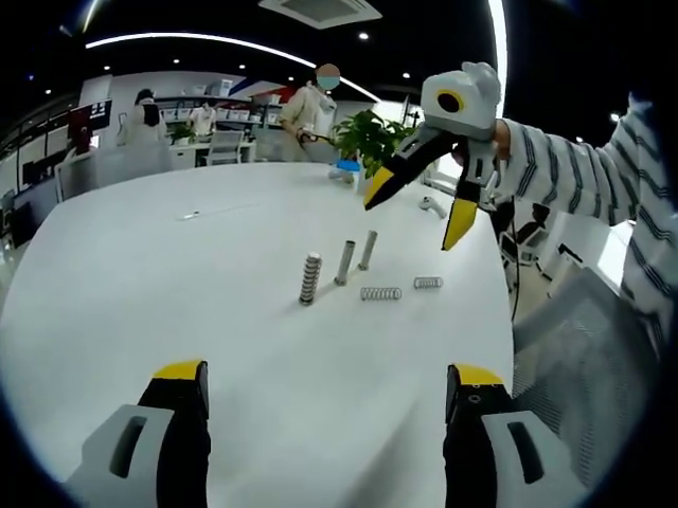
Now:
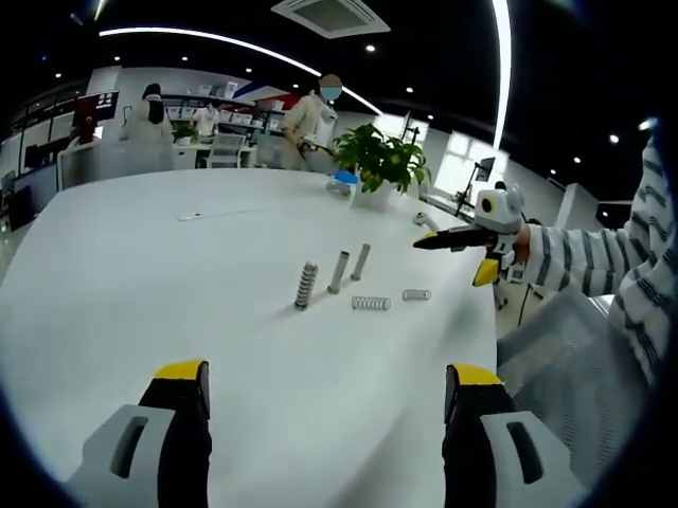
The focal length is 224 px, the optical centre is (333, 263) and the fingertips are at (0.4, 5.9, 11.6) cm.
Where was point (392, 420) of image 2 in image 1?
[401, 415]
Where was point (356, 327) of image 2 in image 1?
[365, 320]
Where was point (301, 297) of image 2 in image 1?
[306, 292]
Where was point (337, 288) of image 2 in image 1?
[344, 279]
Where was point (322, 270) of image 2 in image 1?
[326, 262]
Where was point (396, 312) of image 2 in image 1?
[407, 301]
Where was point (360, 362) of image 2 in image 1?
[371, 358]
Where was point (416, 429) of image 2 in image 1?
[429, 425]
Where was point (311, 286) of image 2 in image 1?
[316, 279]
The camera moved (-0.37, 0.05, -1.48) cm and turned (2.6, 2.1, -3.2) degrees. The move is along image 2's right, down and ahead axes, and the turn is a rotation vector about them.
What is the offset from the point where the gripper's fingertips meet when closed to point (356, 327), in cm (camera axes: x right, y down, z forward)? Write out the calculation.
In image 1: (365, 320)
Lens distortion: small
Without the rotation = (365, 320) rotated by (-2.6, -2.1, 3.2) degrees = (353, 332)
Disparity in y = 332 - 327 = 5 px, too small to triangulate
Depth by eye ≈ 25.1 cm
Right of the camera ≈ 2.6 cm
Down from the camera ≈ 7.4 cm
From the fingertips = (right, down, depth) - fingertips = (2.6, 7.4, 25.1) - (0.4, 5.9, 11.6) = (2.2, 1.5, 13.5) cm
Between the fingers? no
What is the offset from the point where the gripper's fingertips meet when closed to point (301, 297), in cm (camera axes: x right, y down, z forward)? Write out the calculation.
In image 1: (306, 292)
Lens distortion: small
Without the rotation = (306, 292) rotated by (-2.6, -2.1, 3.2) degrees = (296, 301)
Disparity in x = 296 - 301 = -5 px, too small to triangulate
Depth by eye ≈ 24.3 cm
Right of the camera ≈ -3.6 cm
Down from the camera ≈ 3.8 cm
From the fingertips = (right, down, depth) - fingertips = (-3.6, 3.8, 24.3) - (0.4, 5.9, 11.6) = (-4.0, -2.1, 12.7) cm
Between the fingers? no
